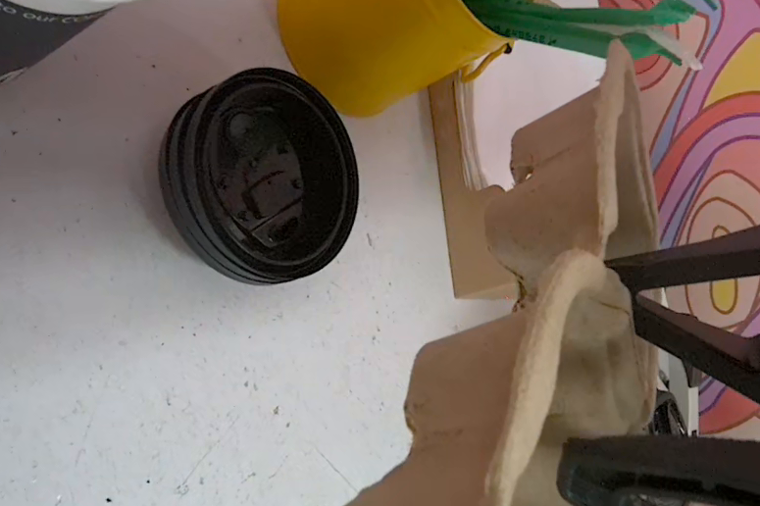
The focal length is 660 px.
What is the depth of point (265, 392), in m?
0.322
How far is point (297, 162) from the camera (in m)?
0.330
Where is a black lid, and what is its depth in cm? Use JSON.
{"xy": [258, 173], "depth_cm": 31.0}
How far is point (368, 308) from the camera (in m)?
0.386
